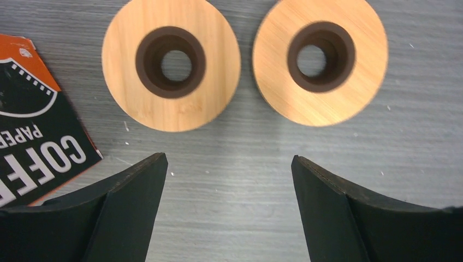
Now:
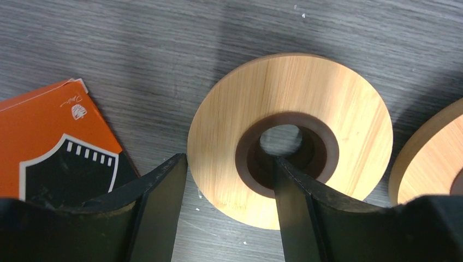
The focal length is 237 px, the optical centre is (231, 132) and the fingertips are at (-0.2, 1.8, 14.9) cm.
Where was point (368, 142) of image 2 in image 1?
[220, 40]
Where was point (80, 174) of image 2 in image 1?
[21, 86]
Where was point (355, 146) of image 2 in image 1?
[213, 45]
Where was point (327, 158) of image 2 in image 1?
[198, 59]
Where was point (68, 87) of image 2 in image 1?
[18, 38]
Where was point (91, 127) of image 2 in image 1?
[34, 66]
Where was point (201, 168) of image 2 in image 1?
[114, 82]
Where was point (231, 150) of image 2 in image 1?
[132, 62]
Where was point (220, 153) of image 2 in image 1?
[125, 66]
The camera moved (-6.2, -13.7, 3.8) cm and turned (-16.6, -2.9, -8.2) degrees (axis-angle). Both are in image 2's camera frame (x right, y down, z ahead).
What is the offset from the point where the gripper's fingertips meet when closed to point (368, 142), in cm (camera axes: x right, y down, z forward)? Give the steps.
Same point in image 1: (220, 40)
Lens distortion: small
Without the rotation = (220, 40) rotated by (16.6, 2.9, 8.2) degrees = (252, -52)
Disparity in y = -52 - 142 = -194 px
Pixels from centre = -52 - 132 = -184 px
Depth = (focal length * move down - pixels from centre * move ahead) / disparity = (237 * (-13.7) - (-184) * 3.8) / (-194) = (-3246.9 - (-699.2)) / (-194) = -2547.7 / (-194) = 13.1 cm
Right of the camera = (x - centre x) * depth / focal length = (368 - 231) * 13.1 / 237 = 7.6 cm
Down from the camera = (y - centre y) * depth / focal length = (142 - 132) * 13.1 / 237 = 0.6 cm
From the fingertips = (right, down, depth) - fingertips = (7.6, 0.6, 13.1) - (-0.2, 1.8, 14.9) = (7.8, -1.2, -1.8) cm
If I closed now, would that point be between the fingertips? no
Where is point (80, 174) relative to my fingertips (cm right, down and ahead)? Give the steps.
Same point in image 1: (21, 86)
Lens distortion: small
Without the rotation = (21, 86) rotated by (16.6, 2.9, 8.2) degrees = (32, -20)
Disparity in y = -20 - 174 = -194 px
Pixels from centre = -20 - 132 = -152 px
Depth = (focal length * move down - pixels from centre * move ahead) / disparity = (237 * (-13.7) - (-152) * 3.8) / (-194) = (-3246.9 - (-577.6)) / (-194) = -2669.3 / (-194) = 13.8 cm
Right of the camera = (x - centre x) * depth / focal length = (80 - 231) * 13.8 / 237 = -8.8 cm
Down from the camera = (y - centre y) * depth / focal length = (174 - 132) * 13.8 / 237 = 2.4 cm
From the fingertips = (right, down, depth) - fingertips = (-8.8, 2.4, 13.8) - (-0.2, 1.8, 14.9) = (-8.6, 0.6, -1.1) cm
If I closed now, would that point be between the fingertips? no
